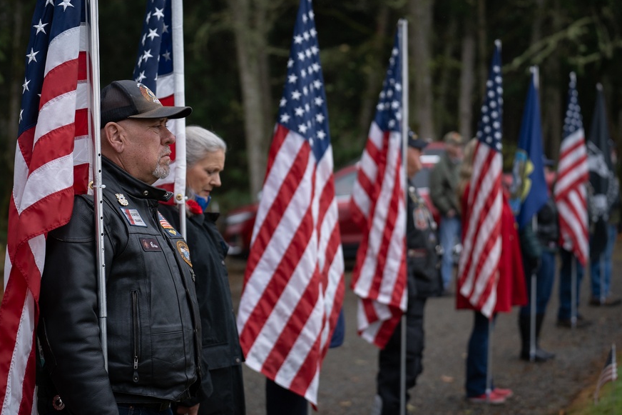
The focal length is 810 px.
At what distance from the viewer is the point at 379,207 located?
19.8 feet

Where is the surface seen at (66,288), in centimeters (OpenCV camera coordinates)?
(-83, 28, 275)

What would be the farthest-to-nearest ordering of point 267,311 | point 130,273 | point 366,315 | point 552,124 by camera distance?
point 552,124
point 366,315
point 267,311
point 130,273

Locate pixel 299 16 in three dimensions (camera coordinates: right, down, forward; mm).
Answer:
(-80, -1290, 5495)

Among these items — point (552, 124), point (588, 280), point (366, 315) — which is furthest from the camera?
point (552, 124)

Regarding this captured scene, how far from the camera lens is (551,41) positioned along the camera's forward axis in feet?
65.2

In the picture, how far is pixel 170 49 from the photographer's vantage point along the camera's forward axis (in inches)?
166

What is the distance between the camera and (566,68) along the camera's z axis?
2321 cm

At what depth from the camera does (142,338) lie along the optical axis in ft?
9.46

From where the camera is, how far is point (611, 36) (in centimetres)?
2177

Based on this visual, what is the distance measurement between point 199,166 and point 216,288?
0.71m

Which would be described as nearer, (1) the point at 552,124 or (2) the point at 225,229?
(2) the point at 225,229

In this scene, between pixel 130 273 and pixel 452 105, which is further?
pixel 452 105

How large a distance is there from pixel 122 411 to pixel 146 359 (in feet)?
0.70

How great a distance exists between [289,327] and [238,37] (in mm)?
13390

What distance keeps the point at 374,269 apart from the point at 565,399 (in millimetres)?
2409

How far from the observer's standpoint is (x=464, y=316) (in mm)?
11262

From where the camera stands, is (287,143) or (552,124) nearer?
(287,143)

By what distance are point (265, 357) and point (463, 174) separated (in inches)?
137

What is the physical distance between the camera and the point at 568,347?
923cm

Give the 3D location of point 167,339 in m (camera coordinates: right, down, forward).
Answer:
(-0.52, 0.48, 2.94)

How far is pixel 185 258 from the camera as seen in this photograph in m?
3.26

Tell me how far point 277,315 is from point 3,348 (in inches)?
88.1
